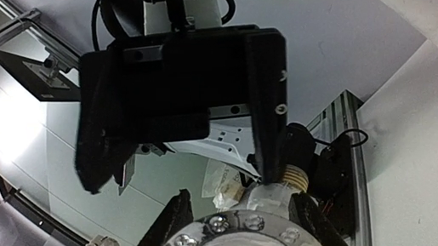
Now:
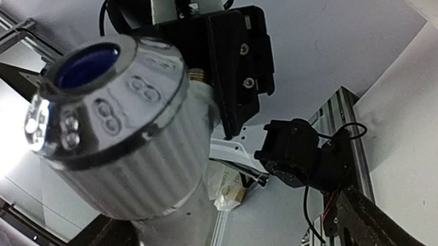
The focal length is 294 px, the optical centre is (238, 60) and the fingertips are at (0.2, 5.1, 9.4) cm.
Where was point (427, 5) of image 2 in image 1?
[421, 17]
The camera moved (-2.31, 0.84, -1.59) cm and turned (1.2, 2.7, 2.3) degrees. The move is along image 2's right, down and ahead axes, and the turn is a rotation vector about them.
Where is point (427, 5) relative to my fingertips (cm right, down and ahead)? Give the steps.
In image 1: (421, 17)
Lens distortion: too large to triangulate
Estimated depth ≈ 11.7 cm
Right of the camera ≈ 8.9 cm
Down from the camera ≈ -2.6 cm
Offset = (right, down, depth) - fingertips = (8.9, -2.6, 11.7) - (0.2, 5.1, 9.4) = (8.7, -7.7, 2.3) cm
Is that point where the fingertips would close? no
